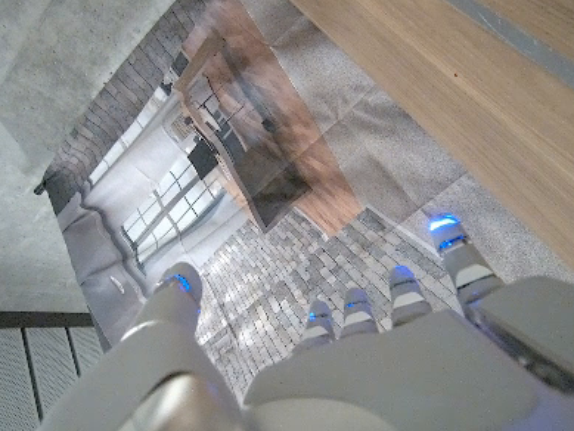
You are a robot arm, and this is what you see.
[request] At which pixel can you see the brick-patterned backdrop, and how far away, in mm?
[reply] (281, 251), 623 mm
